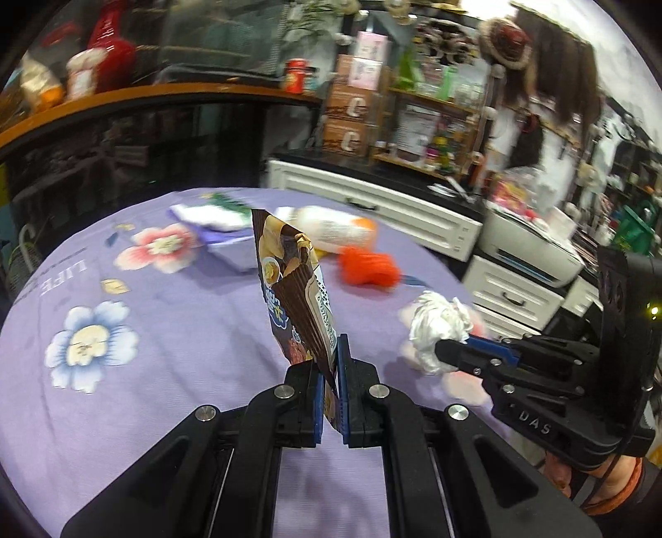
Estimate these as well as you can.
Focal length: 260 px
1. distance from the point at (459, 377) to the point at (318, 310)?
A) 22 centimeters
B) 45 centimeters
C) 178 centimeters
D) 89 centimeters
A) 22 centimeters
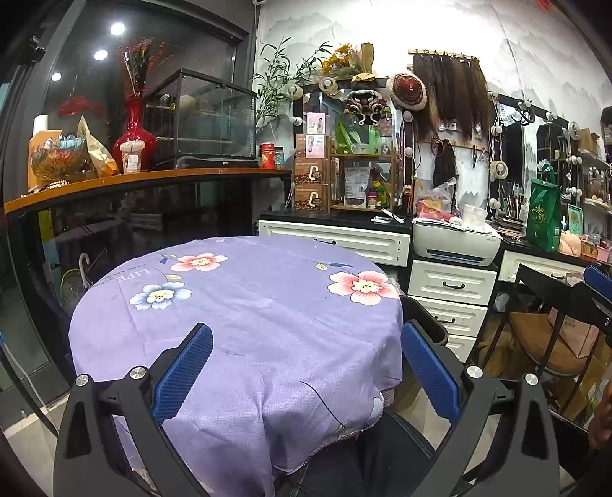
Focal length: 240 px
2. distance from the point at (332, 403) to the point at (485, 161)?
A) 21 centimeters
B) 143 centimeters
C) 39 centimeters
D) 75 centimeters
B) 143 centimeters
